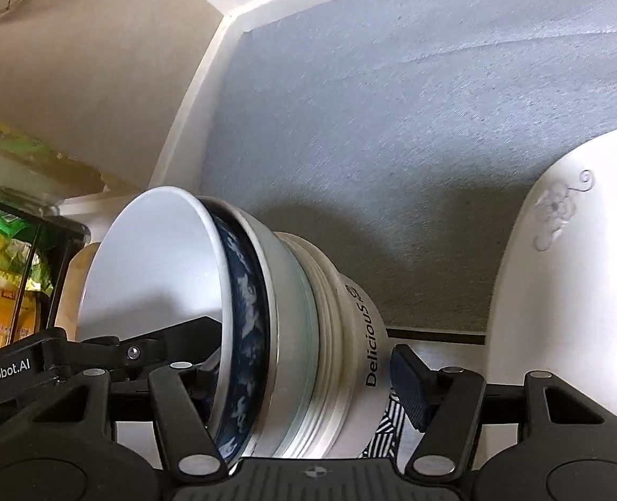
measured depth of the point at x=443, y=123: 255 mm
dist the point at x=443, y=123 to the point at x=301, y=122: 131 mm
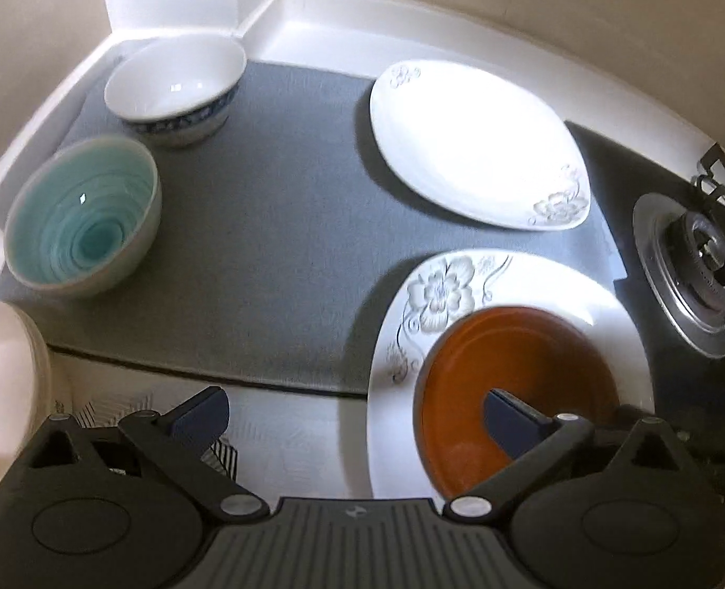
measured depth of the point at x=234, y=141: 305 mm
dist the point at x=618, y=129 to the point at x=259, y=137: 485 mm
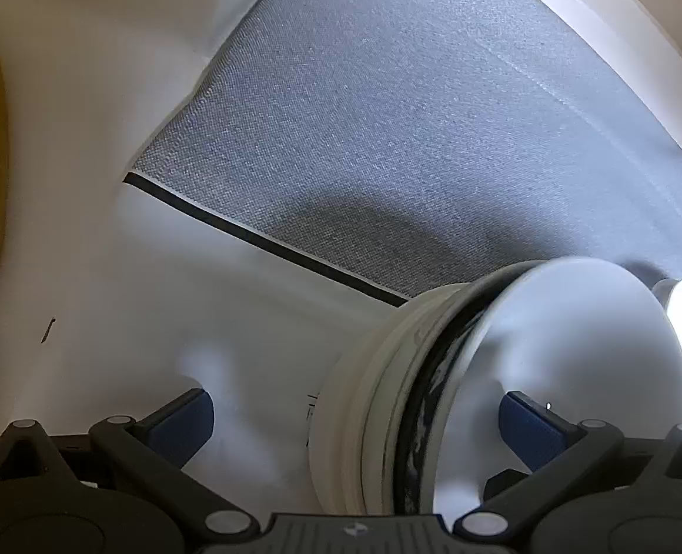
measured depth of the point at x=136, y=197: 173 mm
dist the point at x=251, y=496 to the point at x=50, y=128: 182 mm
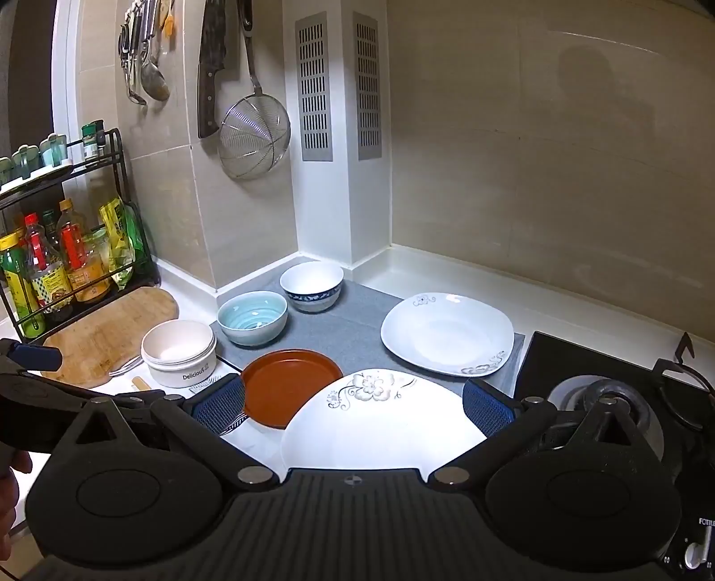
measured depth of the point at x=148, y=273: 736 mm
dist the point at x=477, y=231 to the point at x=220, y=45: 586 mm
